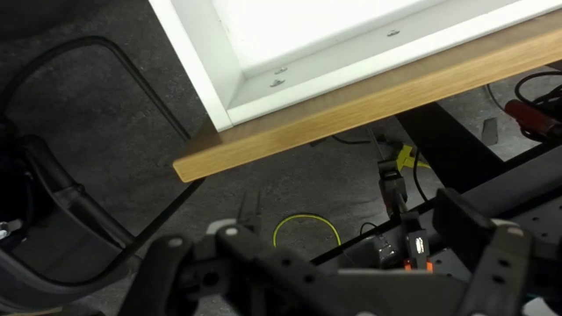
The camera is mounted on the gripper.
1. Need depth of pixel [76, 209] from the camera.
Approximately 84.0 centimeters.
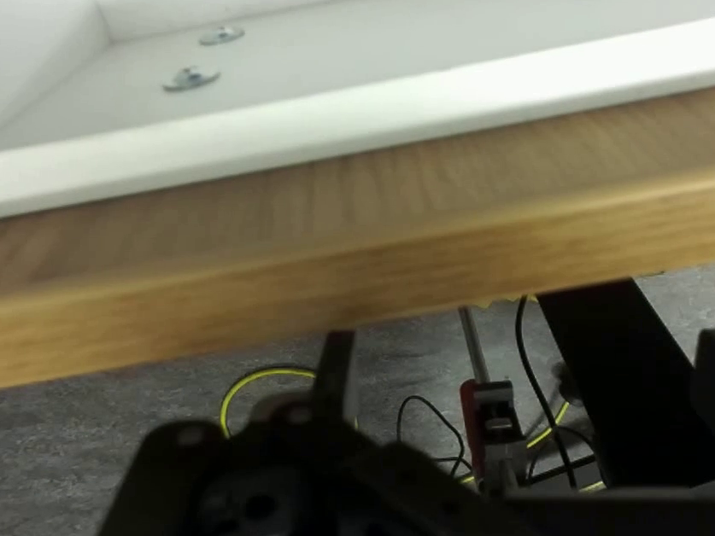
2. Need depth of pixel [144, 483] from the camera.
Approximately 9.9 centimeters.
